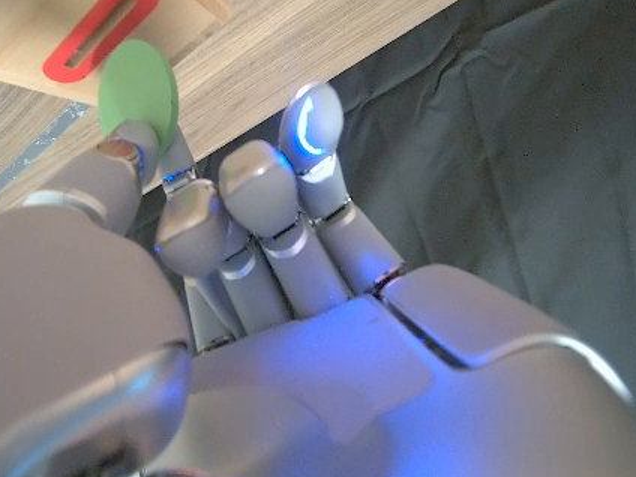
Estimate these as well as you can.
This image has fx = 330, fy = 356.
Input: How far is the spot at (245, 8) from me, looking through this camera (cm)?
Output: Approximately 28.2 cm.
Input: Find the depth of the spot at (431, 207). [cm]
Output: Approximately 48.1 cm.
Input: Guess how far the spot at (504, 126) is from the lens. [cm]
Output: Approximately 44.8 cm.
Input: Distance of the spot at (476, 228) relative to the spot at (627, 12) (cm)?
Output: Approximately 24.1 cm.
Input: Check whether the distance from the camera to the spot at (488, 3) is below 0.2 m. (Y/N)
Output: N.
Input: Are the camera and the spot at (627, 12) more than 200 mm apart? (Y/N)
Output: Y.
